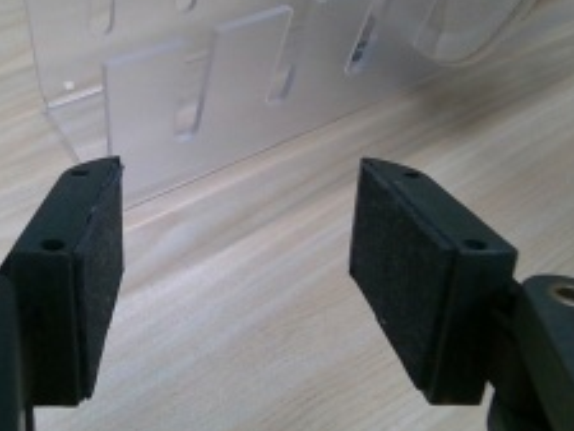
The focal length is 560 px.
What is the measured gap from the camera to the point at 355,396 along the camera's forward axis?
6.82 inches

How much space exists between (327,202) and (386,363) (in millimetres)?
64

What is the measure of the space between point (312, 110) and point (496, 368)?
157 millimetres

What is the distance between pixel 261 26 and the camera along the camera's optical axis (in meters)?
0.169

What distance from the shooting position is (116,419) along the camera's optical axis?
0.500 ft

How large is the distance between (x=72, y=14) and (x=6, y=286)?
0.156 m

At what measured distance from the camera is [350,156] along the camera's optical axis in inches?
9.25

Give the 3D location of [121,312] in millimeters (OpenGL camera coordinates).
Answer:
(-53, -31, -172)

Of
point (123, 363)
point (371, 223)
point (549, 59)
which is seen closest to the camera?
point (371, 223)

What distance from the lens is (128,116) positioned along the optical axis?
16.0 cm

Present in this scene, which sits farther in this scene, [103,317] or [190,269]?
[190,269]

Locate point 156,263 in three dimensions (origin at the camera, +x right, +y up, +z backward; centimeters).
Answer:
(-4.5, -1.7, -18.5)

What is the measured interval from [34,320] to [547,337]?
0.067 meters

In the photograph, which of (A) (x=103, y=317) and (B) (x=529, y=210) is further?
(B) (x=529, y=210)

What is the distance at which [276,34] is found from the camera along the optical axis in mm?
177

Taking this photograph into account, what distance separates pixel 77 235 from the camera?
78 mm

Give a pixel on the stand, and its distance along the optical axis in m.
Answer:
(225, 62), 0.170 m

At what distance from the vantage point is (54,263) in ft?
0.241
